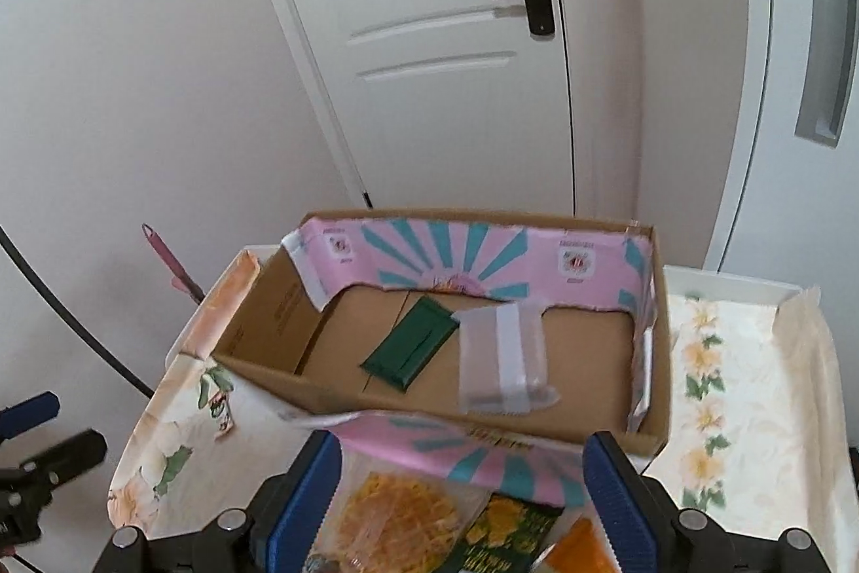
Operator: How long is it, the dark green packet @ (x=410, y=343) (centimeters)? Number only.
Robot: 8.8
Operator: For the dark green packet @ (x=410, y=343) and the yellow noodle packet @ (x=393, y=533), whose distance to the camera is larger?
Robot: dark green packet
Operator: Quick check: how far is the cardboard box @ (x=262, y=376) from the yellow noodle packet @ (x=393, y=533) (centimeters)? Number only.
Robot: 13.7
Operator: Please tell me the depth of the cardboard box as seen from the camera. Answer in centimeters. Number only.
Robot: 24.8
